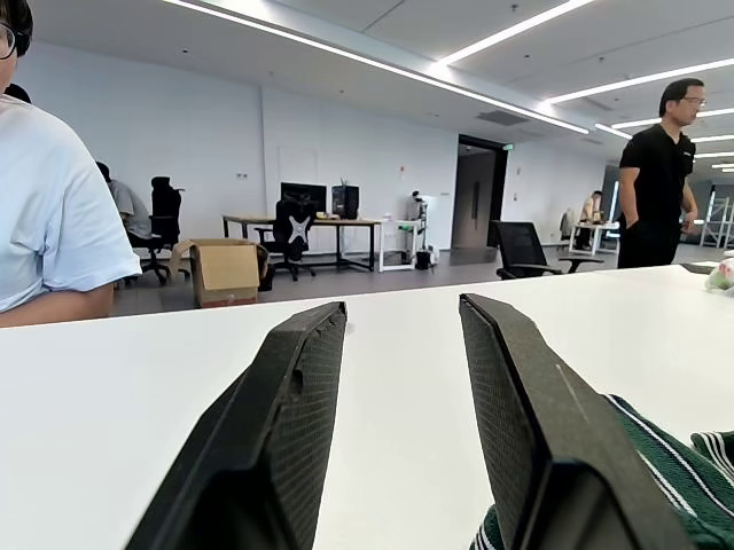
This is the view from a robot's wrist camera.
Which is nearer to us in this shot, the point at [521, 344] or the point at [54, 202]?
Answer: the point at [521, 344]
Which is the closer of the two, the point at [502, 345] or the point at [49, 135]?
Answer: the point at [502, 345]
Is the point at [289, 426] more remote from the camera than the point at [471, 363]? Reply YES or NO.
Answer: NO
